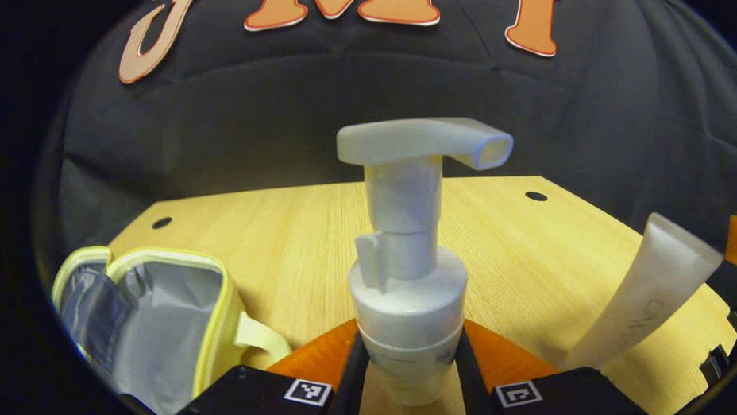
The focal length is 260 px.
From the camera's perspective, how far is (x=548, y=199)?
472 millimetres

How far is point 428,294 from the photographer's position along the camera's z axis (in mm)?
80

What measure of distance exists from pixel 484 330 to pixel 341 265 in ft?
0.755

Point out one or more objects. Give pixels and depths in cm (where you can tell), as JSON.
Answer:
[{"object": "white pump bottle", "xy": [407, 299], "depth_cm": 8.0}, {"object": "yellow-trimmed suitcase", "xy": [144, 323]}]

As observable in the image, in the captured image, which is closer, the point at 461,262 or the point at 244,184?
the point at 461,262

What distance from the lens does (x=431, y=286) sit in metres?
0.083

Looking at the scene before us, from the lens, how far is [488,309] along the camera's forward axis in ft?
0.737

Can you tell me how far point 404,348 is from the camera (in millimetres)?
87

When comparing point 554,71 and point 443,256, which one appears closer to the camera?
point 443,256

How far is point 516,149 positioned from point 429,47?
35.5 centimetres

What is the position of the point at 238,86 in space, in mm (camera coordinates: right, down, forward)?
(-266, -265, 399)

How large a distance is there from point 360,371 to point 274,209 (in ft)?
1.413

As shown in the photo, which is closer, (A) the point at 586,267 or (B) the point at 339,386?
(B) the point at 339,386

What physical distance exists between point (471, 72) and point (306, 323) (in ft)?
1.849

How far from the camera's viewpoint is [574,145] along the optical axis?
54.4cm

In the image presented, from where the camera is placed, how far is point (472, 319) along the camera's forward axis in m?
0.215

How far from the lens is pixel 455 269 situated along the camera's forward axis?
0.090 meters

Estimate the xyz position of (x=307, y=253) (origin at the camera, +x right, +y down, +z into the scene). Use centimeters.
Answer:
(-8.7, 7.1, 34.6)
